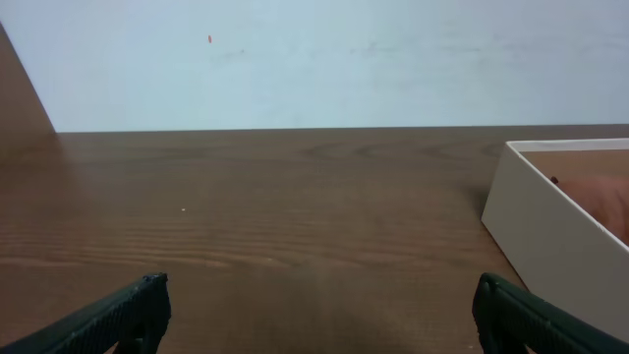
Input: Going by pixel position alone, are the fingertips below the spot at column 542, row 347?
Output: no
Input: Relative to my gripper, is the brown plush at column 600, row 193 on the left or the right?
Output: right
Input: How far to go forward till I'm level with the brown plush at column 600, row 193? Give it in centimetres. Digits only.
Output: 16.5
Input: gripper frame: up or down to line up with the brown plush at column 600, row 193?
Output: down
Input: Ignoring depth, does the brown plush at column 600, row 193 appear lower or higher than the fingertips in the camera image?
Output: higher
